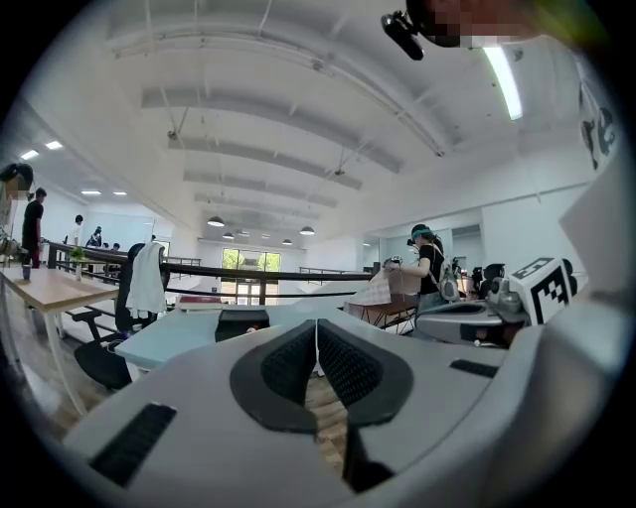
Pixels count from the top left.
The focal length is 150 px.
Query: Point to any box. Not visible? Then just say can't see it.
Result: <241, 321>
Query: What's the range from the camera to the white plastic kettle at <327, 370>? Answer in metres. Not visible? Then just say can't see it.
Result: can't see it
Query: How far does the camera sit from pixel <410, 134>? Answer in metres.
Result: 2.23 meters.
